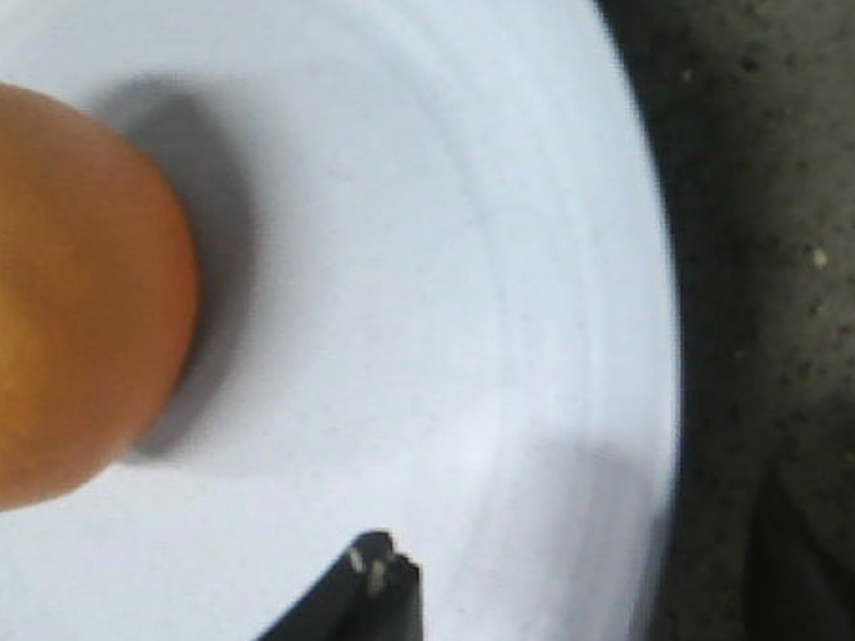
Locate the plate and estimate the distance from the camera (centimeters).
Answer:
x=526, y=287, 15.6 cm
